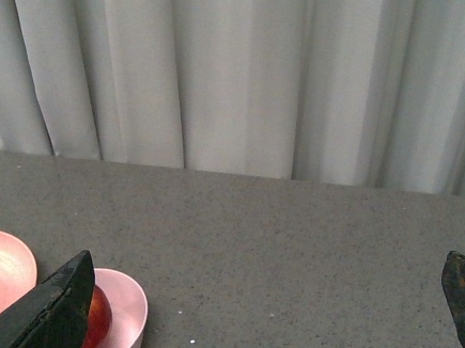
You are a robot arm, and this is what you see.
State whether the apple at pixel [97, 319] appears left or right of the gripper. Left.
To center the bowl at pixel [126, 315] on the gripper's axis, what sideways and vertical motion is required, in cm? 10.9 centimeters left / 27.8 centimeters down.
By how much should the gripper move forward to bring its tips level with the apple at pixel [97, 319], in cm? 17.5 centimeters.
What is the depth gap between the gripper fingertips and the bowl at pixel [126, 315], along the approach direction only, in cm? 22.1 centimeters.
